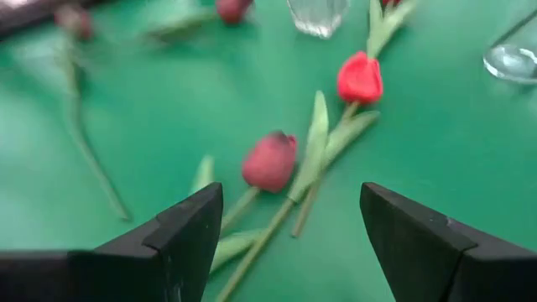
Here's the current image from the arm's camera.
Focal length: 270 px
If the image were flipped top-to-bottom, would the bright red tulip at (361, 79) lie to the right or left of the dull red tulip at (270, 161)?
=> right
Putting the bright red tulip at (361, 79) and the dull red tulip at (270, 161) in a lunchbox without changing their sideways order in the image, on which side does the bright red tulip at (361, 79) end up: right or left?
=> right
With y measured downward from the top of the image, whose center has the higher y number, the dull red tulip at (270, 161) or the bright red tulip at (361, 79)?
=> the dull red tulip
